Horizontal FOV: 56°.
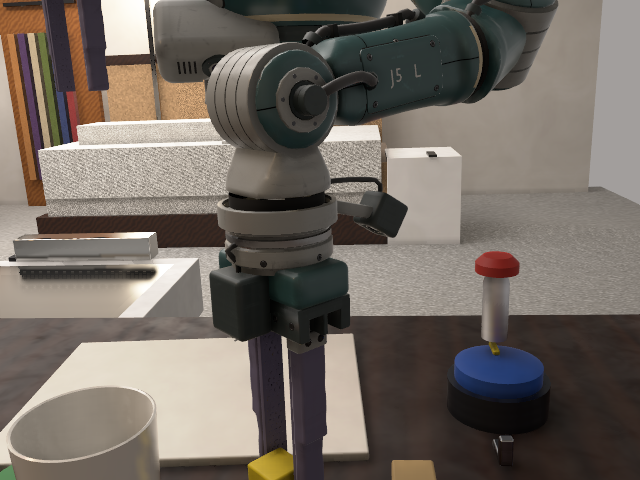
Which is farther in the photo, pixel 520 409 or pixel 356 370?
pixel 356 370

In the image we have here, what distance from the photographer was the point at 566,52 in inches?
195.68

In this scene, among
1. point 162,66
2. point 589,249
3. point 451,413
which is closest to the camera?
point 451,413

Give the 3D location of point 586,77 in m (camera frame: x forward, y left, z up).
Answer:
(5.008, -2.202, 1.343)

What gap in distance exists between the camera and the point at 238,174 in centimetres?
34.4

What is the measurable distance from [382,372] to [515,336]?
168 millimetres

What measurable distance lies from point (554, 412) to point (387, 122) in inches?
191.71

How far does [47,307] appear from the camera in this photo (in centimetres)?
103.2

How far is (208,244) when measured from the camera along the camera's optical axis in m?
3.943

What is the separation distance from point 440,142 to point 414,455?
497.4cm

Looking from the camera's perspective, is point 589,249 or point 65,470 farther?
point 589,249

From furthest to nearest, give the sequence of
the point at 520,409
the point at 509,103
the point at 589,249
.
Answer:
the point at 509,103
the point at 589,249
the point at 520,409

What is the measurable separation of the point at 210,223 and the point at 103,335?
3241 millimetres

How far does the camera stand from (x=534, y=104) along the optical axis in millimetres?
5094

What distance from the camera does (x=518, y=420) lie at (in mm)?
478

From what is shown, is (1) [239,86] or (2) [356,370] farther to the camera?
(2) [356,370]

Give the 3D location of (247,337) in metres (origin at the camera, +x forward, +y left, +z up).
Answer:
(0.337, 0.040, -0.054)

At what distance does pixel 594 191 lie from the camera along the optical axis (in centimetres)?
526.7

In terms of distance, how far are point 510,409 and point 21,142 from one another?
5.799m

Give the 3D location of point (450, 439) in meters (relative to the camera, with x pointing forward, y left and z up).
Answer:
(0.477, -0.103, -0.157)

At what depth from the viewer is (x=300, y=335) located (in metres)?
0.330

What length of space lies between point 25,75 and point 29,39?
304mm

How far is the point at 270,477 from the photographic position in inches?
14.81
